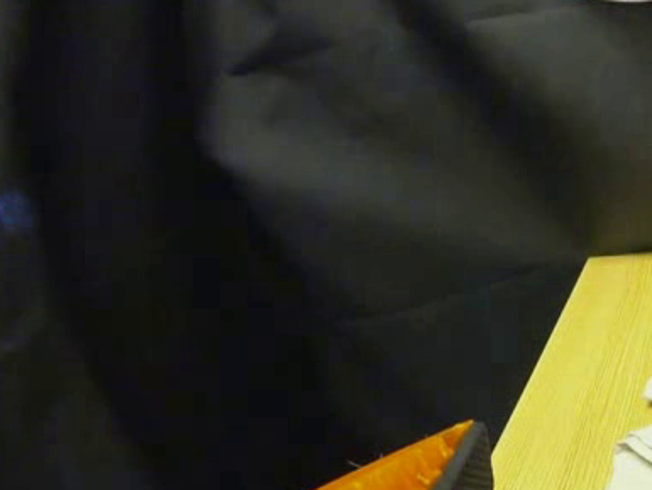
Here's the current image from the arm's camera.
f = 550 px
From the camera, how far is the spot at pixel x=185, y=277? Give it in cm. About 66.6 centimetres
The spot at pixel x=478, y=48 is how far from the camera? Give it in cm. About 53.3 centimetres
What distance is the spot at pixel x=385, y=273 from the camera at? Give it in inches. About 27.8 inches
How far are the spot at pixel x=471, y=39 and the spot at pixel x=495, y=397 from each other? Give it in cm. About 56.0 centimetres
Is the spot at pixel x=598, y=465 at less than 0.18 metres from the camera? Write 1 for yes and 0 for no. 0
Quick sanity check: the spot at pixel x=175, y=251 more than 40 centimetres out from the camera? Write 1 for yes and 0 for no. 1
